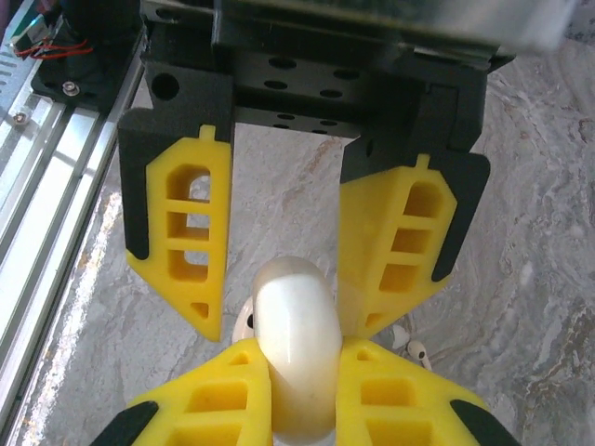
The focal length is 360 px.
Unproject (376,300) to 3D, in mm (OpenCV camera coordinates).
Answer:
(23, 23, 109)

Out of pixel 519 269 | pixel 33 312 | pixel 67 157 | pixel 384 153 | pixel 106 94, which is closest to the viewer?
pixel 384 153

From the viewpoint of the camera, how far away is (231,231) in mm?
338

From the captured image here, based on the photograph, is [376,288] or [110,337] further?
[110,337]

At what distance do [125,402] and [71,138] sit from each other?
236 mm

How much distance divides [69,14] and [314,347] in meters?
0.40

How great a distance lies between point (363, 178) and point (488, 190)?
379mm

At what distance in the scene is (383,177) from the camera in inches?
4.09

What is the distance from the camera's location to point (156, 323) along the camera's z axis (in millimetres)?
293

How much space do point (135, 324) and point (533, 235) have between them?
43.7 centimetres

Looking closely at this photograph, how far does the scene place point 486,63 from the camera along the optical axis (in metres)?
0.10

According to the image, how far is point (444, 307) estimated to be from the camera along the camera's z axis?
363 millimetres

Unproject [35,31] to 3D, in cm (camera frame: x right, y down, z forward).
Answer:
(-24.6, -18.0, 33.7)

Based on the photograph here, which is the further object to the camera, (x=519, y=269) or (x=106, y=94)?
(x=519, y=269)

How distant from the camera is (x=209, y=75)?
0.09m

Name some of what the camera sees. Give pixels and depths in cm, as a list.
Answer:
- black mount plate (307,84): 9.8 cm

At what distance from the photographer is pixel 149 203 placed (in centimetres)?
9.1

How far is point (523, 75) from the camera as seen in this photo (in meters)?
0.54
